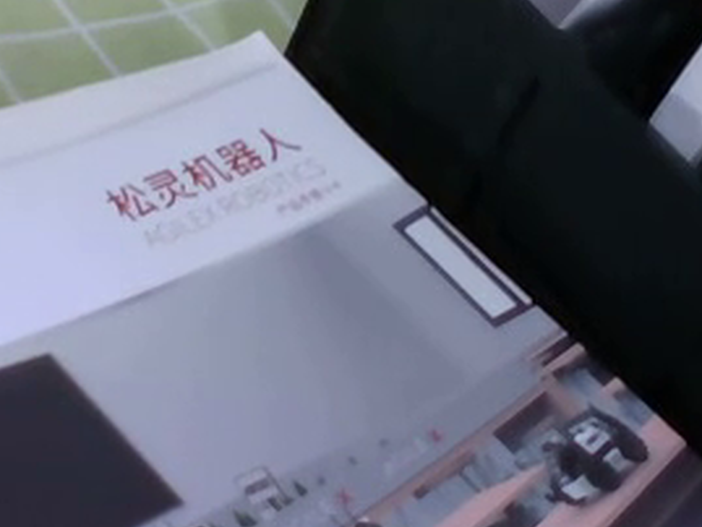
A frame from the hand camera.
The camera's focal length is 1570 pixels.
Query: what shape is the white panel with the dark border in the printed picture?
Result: It's a long, narrow rectangle.
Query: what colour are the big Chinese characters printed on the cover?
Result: dark red
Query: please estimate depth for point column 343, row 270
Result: Approx. 406 mm.
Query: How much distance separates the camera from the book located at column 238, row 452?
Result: Approx. 350 mm.
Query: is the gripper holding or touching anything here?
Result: Can't tell for sure; a black part overlaps the edge of the printed brochure, but no clear grip is visible.
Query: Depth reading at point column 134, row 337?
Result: Approx. 364 mm.
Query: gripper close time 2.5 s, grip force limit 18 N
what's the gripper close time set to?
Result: 2.5 s
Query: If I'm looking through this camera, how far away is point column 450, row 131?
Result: Approx. 454 mm.
